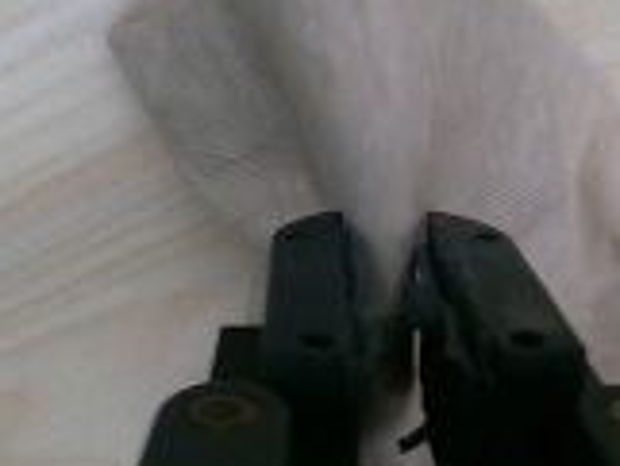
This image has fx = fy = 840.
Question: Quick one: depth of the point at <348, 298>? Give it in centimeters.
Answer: ~9.2 cm

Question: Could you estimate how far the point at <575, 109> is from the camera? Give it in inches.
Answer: ~5.7 in

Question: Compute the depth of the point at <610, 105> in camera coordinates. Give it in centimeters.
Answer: ~14.8 cm

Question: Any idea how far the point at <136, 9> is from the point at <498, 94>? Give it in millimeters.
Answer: ~65 mm

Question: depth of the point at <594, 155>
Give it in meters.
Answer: ~0.147 m

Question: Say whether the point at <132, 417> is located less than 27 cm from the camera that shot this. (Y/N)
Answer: Y

